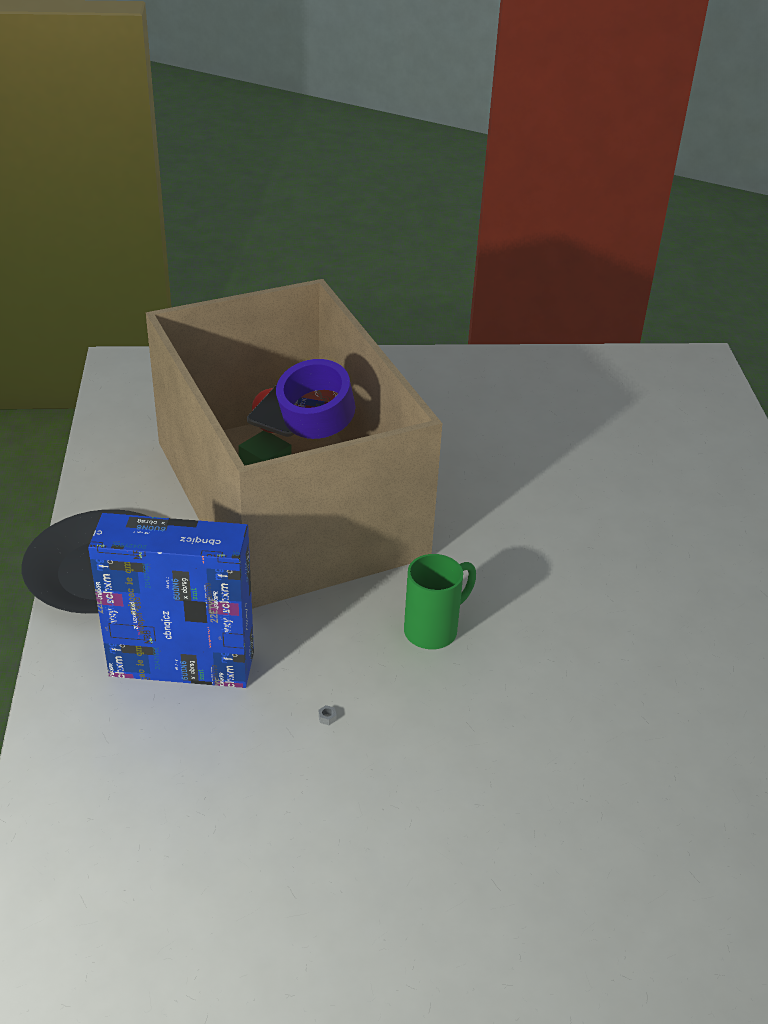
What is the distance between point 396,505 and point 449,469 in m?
0.256

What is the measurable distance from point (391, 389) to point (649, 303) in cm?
259.4

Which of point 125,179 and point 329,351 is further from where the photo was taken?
point 125,179

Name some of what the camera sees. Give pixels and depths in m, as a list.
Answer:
- box (174,599): 1.344 m

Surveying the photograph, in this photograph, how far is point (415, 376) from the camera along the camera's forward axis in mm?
1950

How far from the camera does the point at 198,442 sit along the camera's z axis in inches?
60.82

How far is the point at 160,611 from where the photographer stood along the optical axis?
53.44 inches

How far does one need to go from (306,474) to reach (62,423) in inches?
81.80

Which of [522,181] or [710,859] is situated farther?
[522,181]

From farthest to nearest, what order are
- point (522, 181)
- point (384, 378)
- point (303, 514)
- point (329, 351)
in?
point (522, 181) > point (329, 351) > point (384, 378) > point (303, 514)

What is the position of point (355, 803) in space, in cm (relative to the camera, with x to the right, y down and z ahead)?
(-3.1, 31.4, 130.8)

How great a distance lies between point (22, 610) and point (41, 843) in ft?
5.264

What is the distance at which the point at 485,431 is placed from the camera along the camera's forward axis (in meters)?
1.842

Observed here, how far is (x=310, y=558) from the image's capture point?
1.521m

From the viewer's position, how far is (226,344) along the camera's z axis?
5.656ft

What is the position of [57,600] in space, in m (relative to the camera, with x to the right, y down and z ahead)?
(-0.405, 0.110, 1.508)

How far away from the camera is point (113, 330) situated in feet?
10.638

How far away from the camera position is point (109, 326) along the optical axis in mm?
3234
